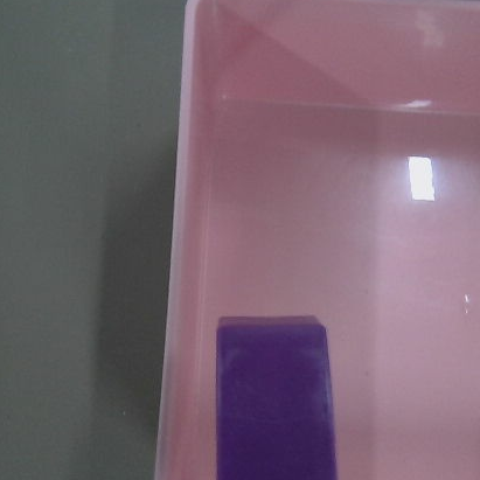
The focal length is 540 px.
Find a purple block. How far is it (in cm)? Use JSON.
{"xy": [275, 404], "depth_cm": 14.7}
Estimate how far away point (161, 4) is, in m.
0.33
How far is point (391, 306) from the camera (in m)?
0.31
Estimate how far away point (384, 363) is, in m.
0.31
